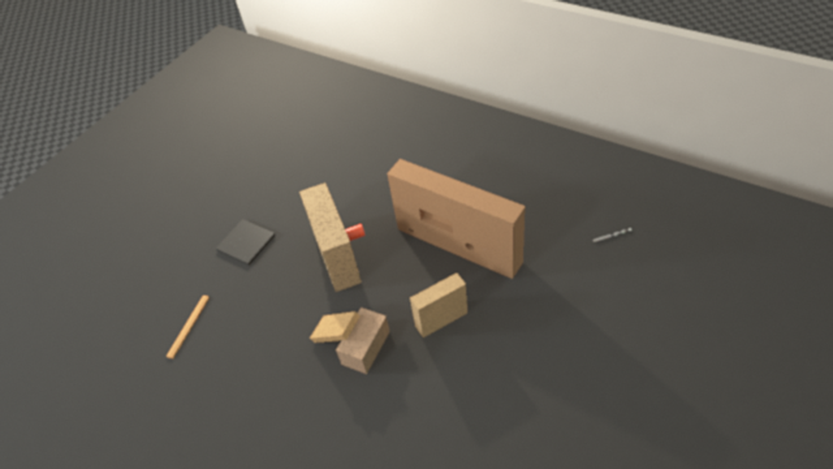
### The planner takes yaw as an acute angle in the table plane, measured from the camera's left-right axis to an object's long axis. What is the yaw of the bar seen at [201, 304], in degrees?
72

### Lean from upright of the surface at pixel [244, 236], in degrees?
90

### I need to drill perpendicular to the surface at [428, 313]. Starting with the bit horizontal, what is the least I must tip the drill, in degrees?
0

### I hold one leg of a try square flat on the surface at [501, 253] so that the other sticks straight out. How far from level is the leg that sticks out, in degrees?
0

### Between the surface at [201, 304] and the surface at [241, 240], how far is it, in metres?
0.130

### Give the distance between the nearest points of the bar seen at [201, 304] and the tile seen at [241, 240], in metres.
0.079

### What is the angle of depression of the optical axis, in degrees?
50

